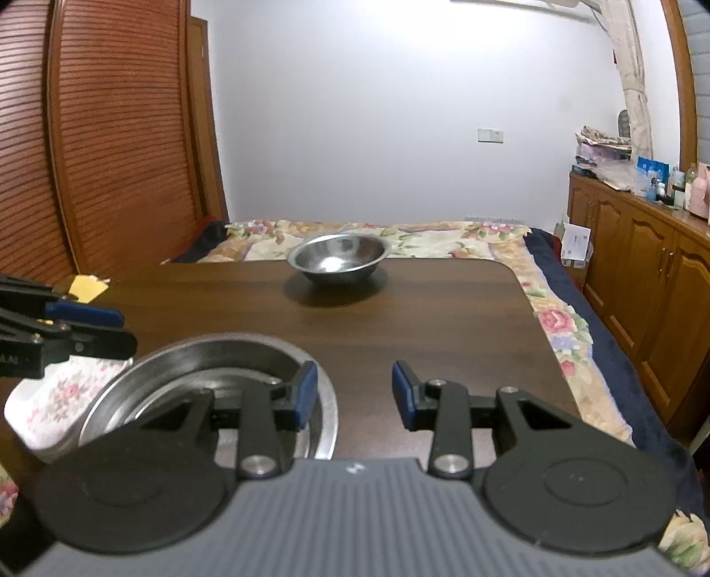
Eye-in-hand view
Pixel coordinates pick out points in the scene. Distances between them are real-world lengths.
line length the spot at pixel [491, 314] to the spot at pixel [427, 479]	29 centimetres
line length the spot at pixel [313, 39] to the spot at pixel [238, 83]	60 centimetres
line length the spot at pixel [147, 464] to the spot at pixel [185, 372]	18 centimetres
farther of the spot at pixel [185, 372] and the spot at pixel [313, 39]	The spot at pixel [313, 39]
